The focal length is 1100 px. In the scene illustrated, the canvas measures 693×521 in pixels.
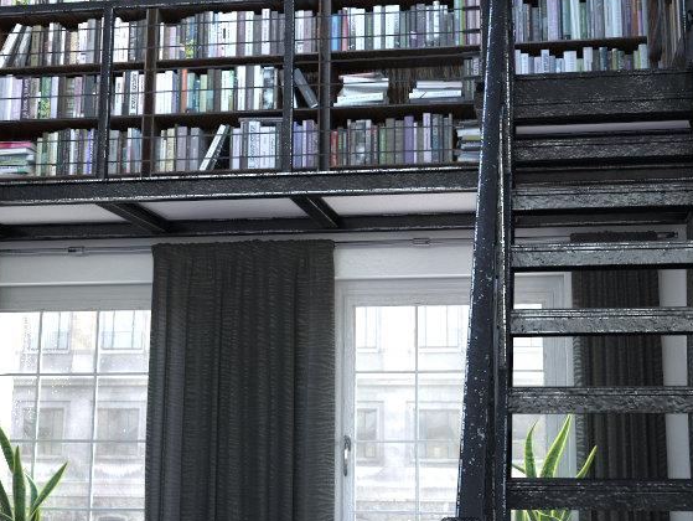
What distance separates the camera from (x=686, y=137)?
115 inches

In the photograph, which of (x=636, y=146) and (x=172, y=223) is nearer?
(x=636, y=146)

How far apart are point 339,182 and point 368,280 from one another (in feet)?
3.57

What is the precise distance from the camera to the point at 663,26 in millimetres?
4033

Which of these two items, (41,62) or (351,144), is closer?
(351,144)

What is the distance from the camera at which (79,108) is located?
5639 millimetres

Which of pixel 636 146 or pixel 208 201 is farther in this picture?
pixel 208 201

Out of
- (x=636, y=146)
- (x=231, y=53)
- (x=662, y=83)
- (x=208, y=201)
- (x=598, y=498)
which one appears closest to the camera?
(x=598, y=498)

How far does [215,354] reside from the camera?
17.9 ft

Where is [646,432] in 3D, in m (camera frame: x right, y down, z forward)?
(1.38, 0.79, 5.02)

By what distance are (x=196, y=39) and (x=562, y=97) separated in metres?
2.83

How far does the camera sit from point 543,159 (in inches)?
119

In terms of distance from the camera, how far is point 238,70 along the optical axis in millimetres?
5505

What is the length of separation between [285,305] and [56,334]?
4.40 feet

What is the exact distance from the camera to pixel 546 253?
260cm

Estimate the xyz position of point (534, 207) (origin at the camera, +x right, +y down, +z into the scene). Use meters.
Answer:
(0.49, -0.14, 2.81)

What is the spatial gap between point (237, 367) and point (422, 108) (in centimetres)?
156

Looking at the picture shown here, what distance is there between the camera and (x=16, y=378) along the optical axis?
591 centimetres

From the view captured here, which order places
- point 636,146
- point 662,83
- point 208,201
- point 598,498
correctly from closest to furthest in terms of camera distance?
1. point 598,498
2. point 636,146
3. point 662,83
4. point 208,201

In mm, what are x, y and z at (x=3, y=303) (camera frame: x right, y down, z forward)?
(-1832, 226, 5954)

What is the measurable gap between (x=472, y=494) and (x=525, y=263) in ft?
4.33

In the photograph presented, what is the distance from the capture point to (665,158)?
305cm

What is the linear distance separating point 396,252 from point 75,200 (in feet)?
5.23
